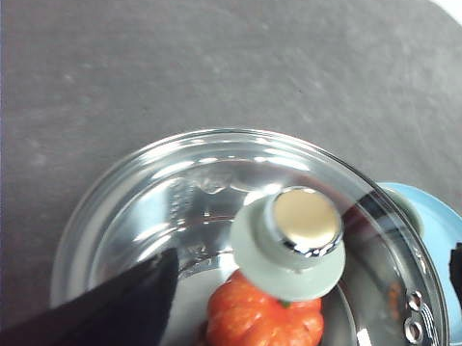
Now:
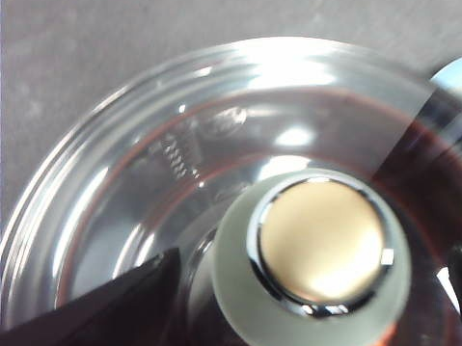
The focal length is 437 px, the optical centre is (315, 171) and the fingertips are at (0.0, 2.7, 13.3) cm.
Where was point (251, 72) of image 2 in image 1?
[250, 149]
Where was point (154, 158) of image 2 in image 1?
[166, 193]
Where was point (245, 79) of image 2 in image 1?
[245, 152]
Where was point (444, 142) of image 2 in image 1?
[374, 229]
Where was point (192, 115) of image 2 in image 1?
[204, 167]
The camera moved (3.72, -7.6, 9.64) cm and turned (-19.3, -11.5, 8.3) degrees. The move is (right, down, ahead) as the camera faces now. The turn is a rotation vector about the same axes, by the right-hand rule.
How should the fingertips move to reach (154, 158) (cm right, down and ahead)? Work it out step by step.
Match in image 1: (166, 193)
Lens distortion: small
Without the rotation = (166, 193) rotated by (19.3, 11.5, -8.3) degrees = (250, 60)
Parallax in y = 60 - 158 = -98 px
Pixels from centre = 60 - 171 = -111 px
Depth = (focal length * move down - pixels from centre * move ahead) / parallax = (437 * (-7.6) - (-111) * 9.64) / (-98) = (-3321.2 - (-1070.04)) / (-98) = -2251.16 / (-98) = 23.0 cm
Right of the camera = (x - centre x) * depth / focal length = (154 - 315) * 23.0 / 437 = -8.5 cm
Down from the camera = (y - centre y) * depth / focal length = (158 - 171) * 23.0 / 437 = -0.7 cm
Offset = (right, down, depth) - fingertips = (-8.5, -0.7, 23.0) - (0.0, 2.7, 13.3) = (-8.5, -3.4, 9.7) cm
Between the fingers? no
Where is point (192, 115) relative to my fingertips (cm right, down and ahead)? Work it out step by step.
Match in image 1: (204, 167)
Lens distortion: small
Without the rotation = (204, 167) rotated by (19.3, 11.5, -8.3) degrees = (281, 27)
Parallax in x = 281 - 192 = 89 px
Pixels from centre = 281 - 315 = -34 px
Depth = (focal length * move right - pixels from centre * move ahead) / parallax = (437 * 3.72 - (-34) * 9.64) / 89 = (1625.64 - (-327.76)) / 89 = 1953.4 / 89 = 21.9 cm
Right of the camera = (x - centre x) * depth / focal length = (192 - 315) * 21.9 / 437 = -6.2 cm
Down from the camera = (y - centre y) * depth / focal length = (115 - 171) * 21.9 / 437 = -2.8 cm
Offset = (right, down, depth) - fingertips = (-6.2, -2.8, 21.9) - (0.0, 2.7, 13.3) = (-6.2, -5.5, 8.6) cm
Between the fingers? no
